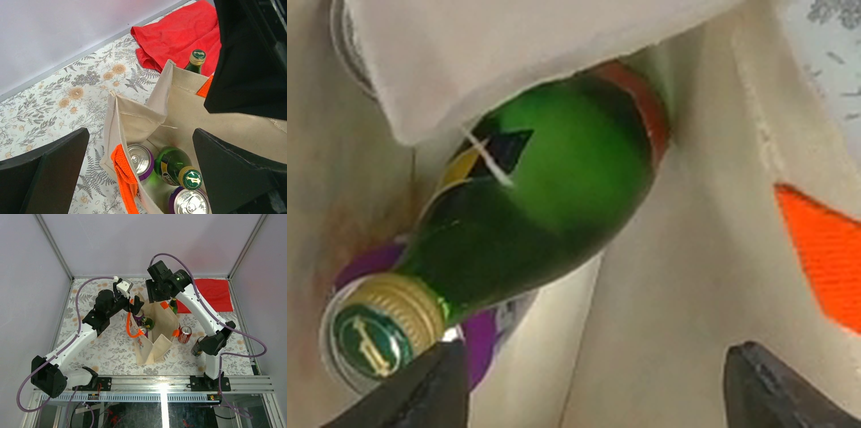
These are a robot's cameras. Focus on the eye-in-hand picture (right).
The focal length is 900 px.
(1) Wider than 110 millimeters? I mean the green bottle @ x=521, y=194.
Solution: No.
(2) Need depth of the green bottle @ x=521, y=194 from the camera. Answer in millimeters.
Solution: About 293 millimeters.
